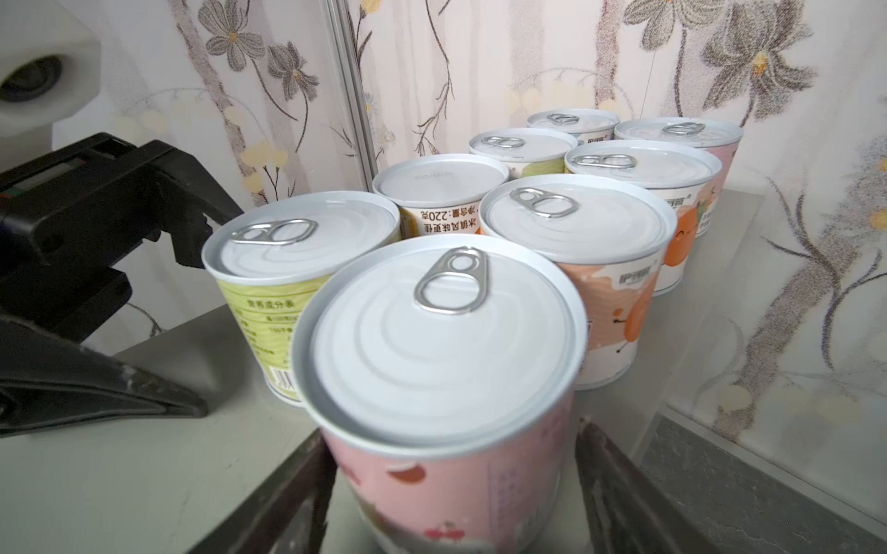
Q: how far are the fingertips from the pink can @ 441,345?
Around 36 mm to the pink can @ 441,345.

